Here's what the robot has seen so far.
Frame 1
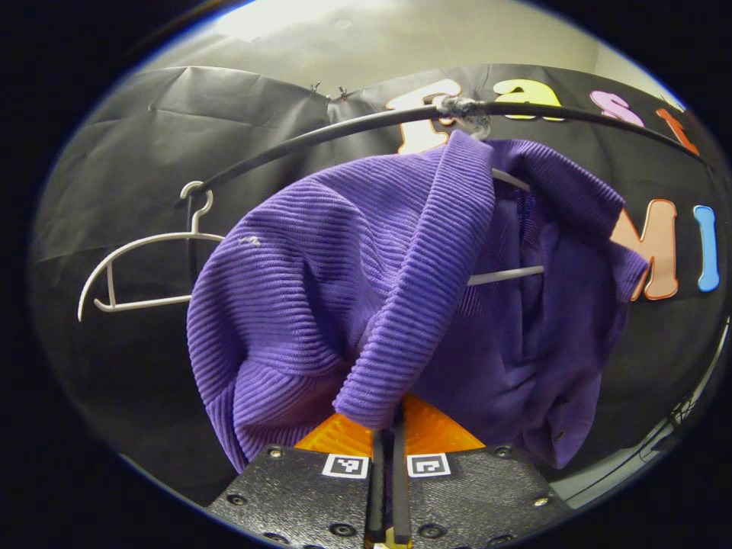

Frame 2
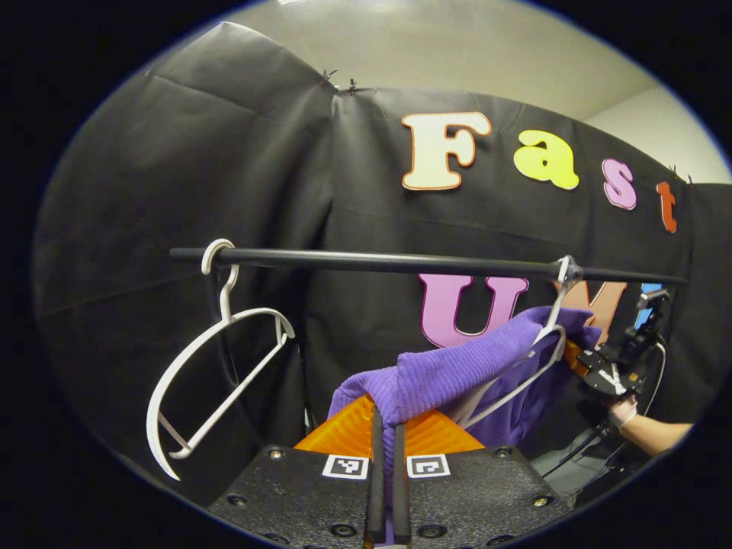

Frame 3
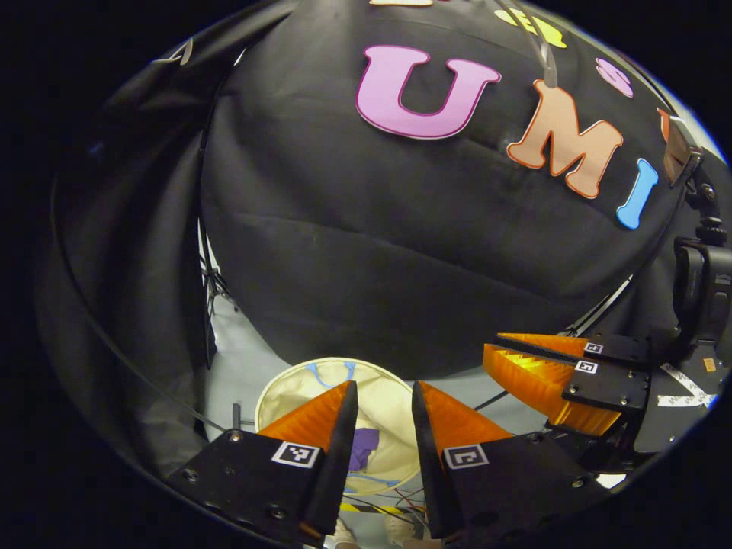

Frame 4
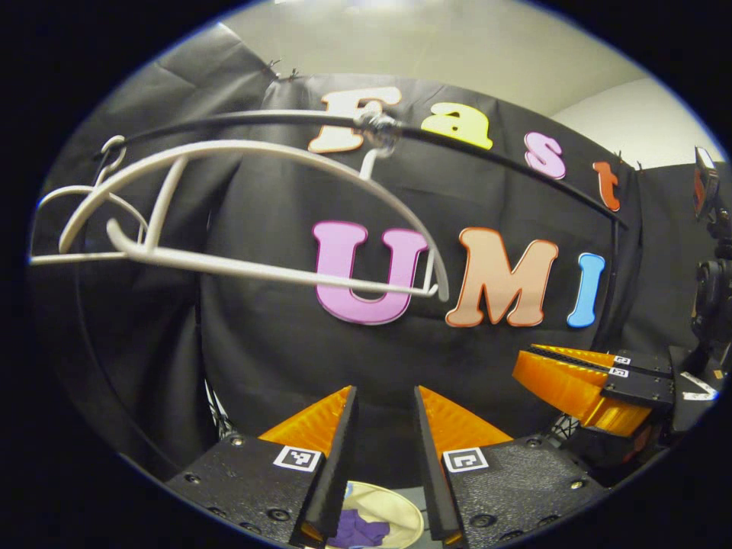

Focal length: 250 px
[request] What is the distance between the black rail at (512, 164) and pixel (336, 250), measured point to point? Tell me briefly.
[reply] Around 468 mm, point to point.
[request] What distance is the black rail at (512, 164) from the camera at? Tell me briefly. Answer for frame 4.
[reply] About 219 mm.
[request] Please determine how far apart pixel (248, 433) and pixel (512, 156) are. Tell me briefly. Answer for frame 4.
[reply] About 1367 mm apart.
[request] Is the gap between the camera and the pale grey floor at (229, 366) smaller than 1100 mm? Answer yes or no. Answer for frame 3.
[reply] yes
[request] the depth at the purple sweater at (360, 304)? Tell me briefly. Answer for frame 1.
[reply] Maybe 98 mm.
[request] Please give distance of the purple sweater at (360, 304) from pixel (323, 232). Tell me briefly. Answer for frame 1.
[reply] Close to 36 mm.
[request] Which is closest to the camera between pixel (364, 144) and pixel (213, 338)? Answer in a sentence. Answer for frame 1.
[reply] It's pixel (213, 338).
